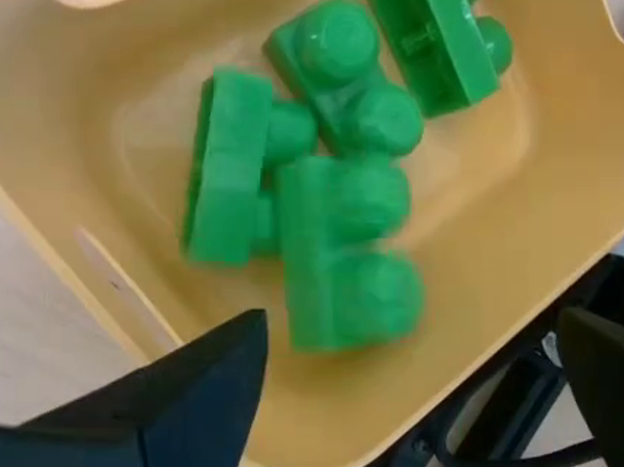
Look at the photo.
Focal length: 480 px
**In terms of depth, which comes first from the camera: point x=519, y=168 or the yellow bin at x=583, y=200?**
The yellow bin at x=583, y=200

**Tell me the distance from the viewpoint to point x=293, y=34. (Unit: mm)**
158mm

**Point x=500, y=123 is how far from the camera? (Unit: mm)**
210mm

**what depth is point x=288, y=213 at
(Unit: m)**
0.156m

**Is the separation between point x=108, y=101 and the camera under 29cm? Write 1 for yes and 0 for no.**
1

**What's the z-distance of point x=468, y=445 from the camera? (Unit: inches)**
8.8in

